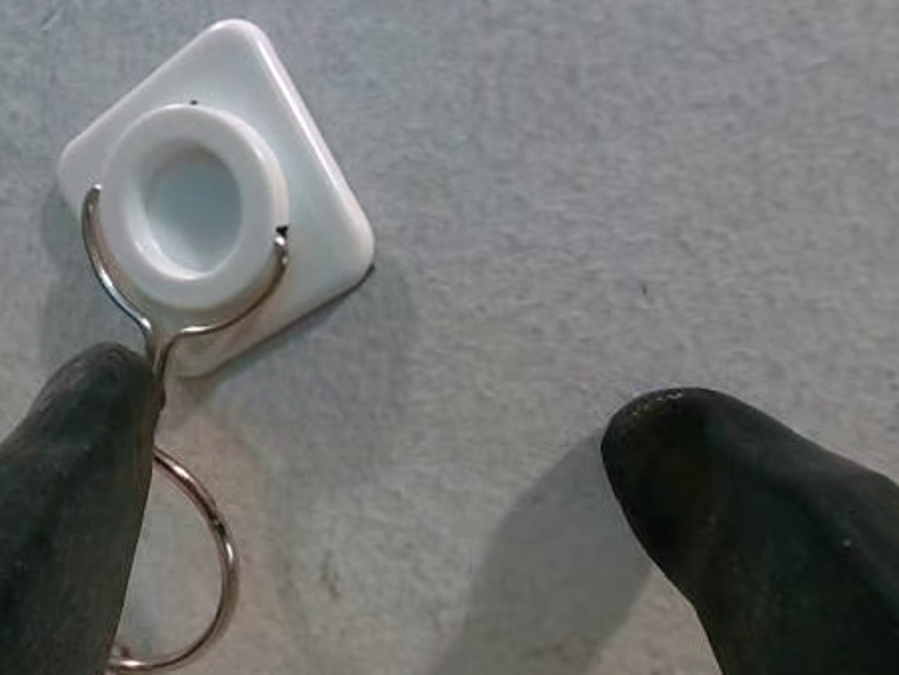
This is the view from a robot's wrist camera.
The span of the square white plastic wall hook from edge to edge is four centimetres.
Relative to the camera, the square white plastic wall hook sits at a depth of eleven centimetres.
